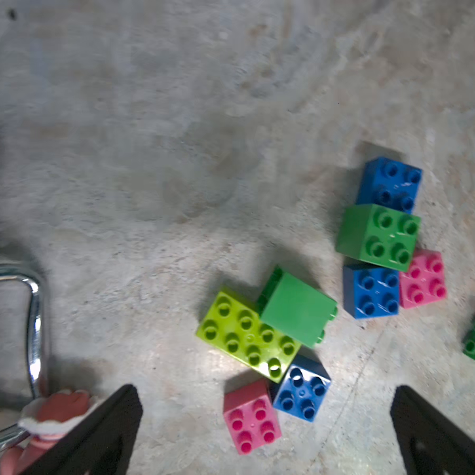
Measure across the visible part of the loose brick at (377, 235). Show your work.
Real size ≈ 3.1 cm
Opposite edges: (370, 262), (385, 207)
Apparent size = √((385 - 370)² + (262 - 207)²) = 57 px
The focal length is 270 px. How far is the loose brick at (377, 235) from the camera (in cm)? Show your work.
Depth = focal length · real size / apparent size = 270 · 3.1 / 57 = 14.7 cm
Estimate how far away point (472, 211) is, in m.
0.20
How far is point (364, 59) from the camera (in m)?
0.18
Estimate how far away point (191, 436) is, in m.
0.19
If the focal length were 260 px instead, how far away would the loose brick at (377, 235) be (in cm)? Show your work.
Depth = focal length · real size / apparent size = 260 · 3.1 / 57 = 14.1 cm
